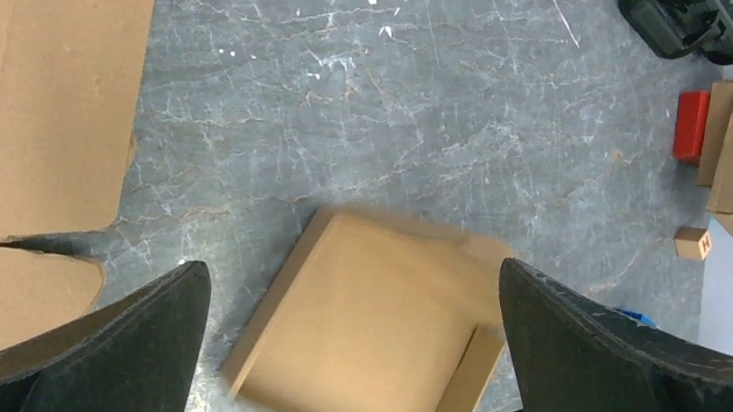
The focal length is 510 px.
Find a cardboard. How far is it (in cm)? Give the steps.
Location: (726, 87)
Endpoints: (702, 186), (726, 80)
Span in pixels = sqrt((726 - 702)^2 + (186 - 80)^2) = 109 px
Physical span ≈ 13.0 cm
Depth = focal length * physical span / span in pixels = 510 * 13.0 / 109 = 60.8 cm
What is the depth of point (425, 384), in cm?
42.5
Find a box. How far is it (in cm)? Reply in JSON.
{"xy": [366, 353], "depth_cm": 38.8}
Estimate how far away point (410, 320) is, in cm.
40.8
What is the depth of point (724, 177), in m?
0.573
